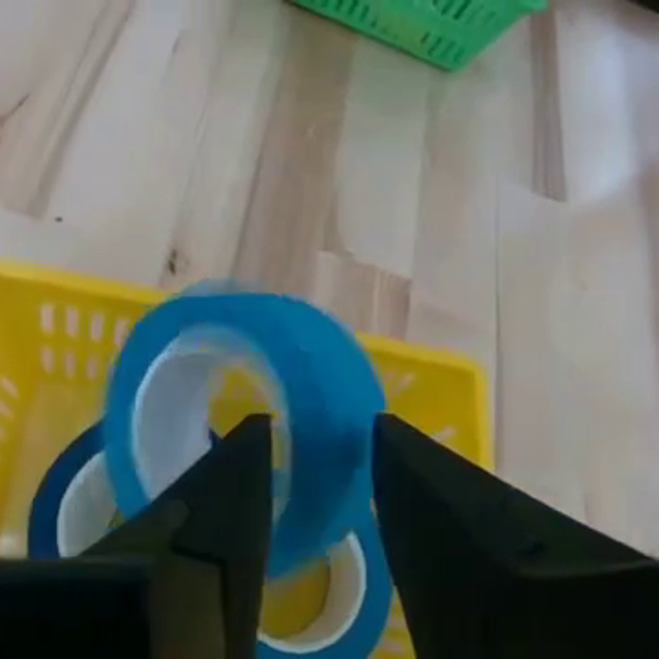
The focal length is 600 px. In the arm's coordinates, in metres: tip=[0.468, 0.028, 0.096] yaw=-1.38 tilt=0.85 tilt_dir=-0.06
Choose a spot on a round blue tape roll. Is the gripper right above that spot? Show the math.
Round blue tape roll: pixel (297, 346)
Where the gripper would land: (315, 446)
Gap right in the picture ~ -0.004 m
Gap up in the picture ~ 0.019 m
Picture right, in the arm's axes = (cos(yaw), sin(yaw)) = (cos(-1.38), sin(-1.38)) = (0.190, -0.982)
Picture up, in the arm's axes = (-sin(yaw), cos(yaw)) = (0.982, 0.190)
Move = gap right * picture right + gap up * picture up = -0.004 * (0.190, -0.982) + 0.019 * (0.982, 0.190) = (0.018, 0.008) m
New position = tip + move = (0.468, 0.028) + (0.018, 0.008) = (0.486, 0.036) m
Distance to move = sqrt(0.018**2 + 0.008**2) = 0.01970 m
Lined up (within 0.02 m)? 0.01970 < 0.02, so yes
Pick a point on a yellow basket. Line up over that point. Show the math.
Yellow basket: pixel (37, 321)
Where the gripper would land: (315, 446)
Gap right in the picture ~ -0.063 m
Gap up in the picture ~ 0.047 m
Picture right, in the arm's axes = (cos(yaw), sin(yaw)) = (cos(-1.38), sin(-1.38)) = (0.190, -0.982)
Picture up, in the arm's axes = (-sin(yaw), cos(yaw)) = (0.982, 0.190)
Move = gap right * picture right + gap up * picture up = -0.063 * (0.190, -0.982) + 0.047 * (0.982, 0.190) = (0.034, 0.071) m
New position = tip + move = (0.468, 0.028) + (0.034, 0.071) = (0.502, 0.099) m
Distance to move = sqrt(0.034**2 + 0.071**2) = 0.079 m
Already lined up (within 0.02 m)? 0.079 >= 0.02, so no
